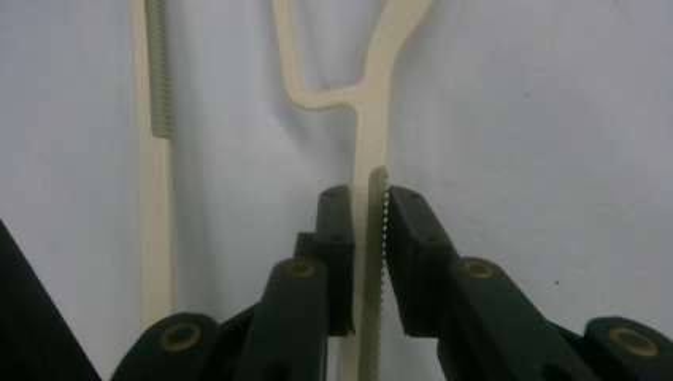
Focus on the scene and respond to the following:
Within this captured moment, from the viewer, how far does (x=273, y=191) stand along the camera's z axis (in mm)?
136

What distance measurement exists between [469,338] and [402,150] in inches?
3.56

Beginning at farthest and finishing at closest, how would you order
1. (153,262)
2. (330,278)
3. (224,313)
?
(224,313), (153,262), (330,278)

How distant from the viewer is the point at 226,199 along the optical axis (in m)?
0.136

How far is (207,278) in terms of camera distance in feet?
0.435

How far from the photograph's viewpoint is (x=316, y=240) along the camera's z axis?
73 mm

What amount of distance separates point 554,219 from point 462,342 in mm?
97

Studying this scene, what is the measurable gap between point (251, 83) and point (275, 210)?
53 millimetres

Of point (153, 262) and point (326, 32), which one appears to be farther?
point (326, 32)

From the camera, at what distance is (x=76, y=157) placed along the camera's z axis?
137 millimetres

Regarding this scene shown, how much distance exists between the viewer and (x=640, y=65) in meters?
0.140

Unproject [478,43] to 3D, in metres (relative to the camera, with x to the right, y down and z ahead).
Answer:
(0.059, -0.061, 0.142)

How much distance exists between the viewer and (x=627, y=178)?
0.136 meters

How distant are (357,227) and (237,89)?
83 millimetres

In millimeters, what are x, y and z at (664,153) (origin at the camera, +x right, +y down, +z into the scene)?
(131, -15, 137)

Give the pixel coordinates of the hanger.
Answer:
[373, 159]

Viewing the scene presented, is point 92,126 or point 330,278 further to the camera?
point 92,126

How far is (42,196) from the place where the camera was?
5.35 inches
